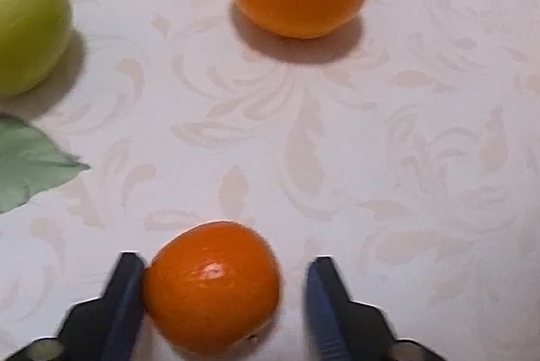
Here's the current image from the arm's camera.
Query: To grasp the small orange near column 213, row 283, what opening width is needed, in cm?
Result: Roughly 3.5 cm.
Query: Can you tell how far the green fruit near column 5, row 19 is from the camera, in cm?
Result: Somewhere near 13.8 cm.
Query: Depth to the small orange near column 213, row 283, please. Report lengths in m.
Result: The depth is 0.103 m.
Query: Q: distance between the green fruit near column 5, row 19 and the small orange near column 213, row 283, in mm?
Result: I'd say 112 mm.
